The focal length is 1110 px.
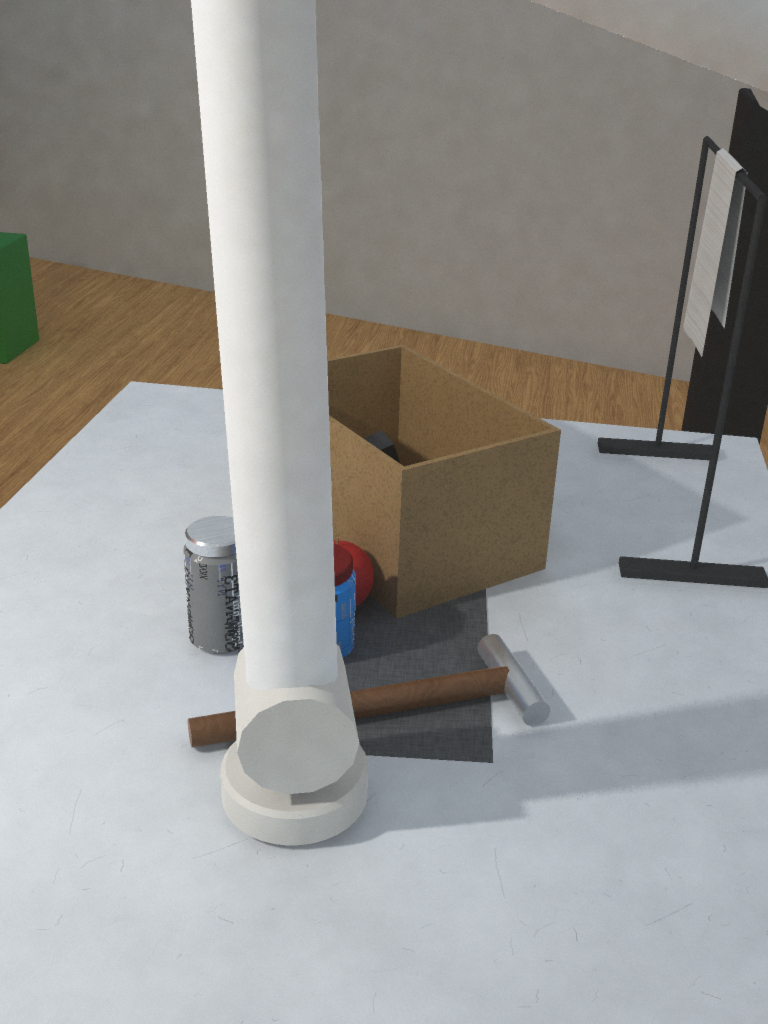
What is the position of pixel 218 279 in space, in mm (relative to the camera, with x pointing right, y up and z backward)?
(-102, 144, -683)

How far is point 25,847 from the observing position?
848mm

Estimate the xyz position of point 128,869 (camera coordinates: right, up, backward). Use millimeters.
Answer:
(-192, -269, -832)

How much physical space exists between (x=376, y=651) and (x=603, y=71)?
279.8 centimetres

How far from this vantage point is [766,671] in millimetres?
1080

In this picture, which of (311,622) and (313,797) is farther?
(313,797)

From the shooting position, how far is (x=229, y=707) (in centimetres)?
100.6

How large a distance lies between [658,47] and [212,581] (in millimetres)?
601

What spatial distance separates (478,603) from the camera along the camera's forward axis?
117.1 cm

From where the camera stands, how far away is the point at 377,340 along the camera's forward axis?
3.916m

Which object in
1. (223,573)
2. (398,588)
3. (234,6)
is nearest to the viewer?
(234,6)

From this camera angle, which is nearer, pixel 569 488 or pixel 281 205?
pixel 281 205

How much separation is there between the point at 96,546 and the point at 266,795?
0.499 m

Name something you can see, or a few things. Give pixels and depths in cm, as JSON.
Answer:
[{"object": "hammer", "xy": [419, 694], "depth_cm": 99.6}]

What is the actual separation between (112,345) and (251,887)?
126.02 inches

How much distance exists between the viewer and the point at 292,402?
70.7 centimetres

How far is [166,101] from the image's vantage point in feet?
13.480

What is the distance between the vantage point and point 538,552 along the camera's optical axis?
122.0 cm
